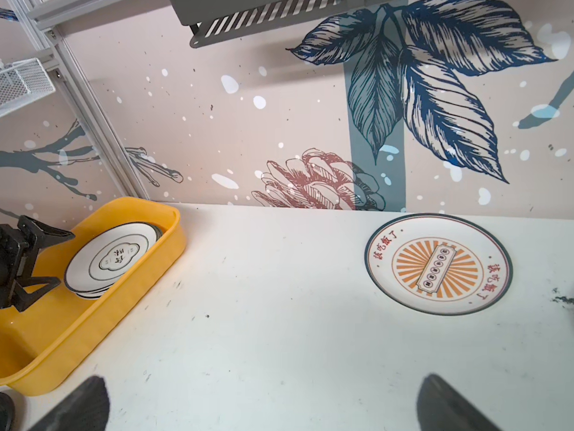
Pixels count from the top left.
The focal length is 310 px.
When you look at this photo, can you tell me which of the two, point (140, 161) or point (529, 264), is positioned farther away from the camera that took it?
Point (140, 161)
What distance is there between point (92, 397) and point (521, 205)?
0.597 meters
Camera distance of point (92, 397)?
0.083 meters
When you look at this photo, can you tell me which of the two, point (408, 125) or point (230, 424), is positioned farther away from the camera that took it?
Point (408, 125)
